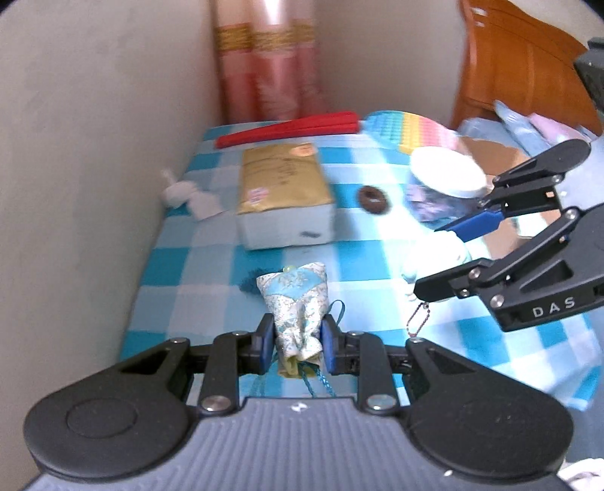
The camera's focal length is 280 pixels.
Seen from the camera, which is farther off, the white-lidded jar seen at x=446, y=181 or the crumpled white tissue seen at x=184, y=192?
The crumpled white tissue.
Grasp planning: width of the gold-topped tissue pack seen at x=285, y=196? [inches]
3.6 inches.
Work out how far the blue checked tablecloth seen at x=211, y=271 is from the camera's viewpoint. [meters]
0.293 meters.
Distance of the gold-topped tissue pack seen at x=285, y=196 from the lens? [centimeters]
27.5 centimeters.
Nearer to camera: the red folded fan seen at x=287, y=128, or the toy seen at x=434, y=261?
The toy.
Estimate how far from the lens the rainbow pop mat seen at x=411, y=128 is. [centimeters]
51.4 centimeters.
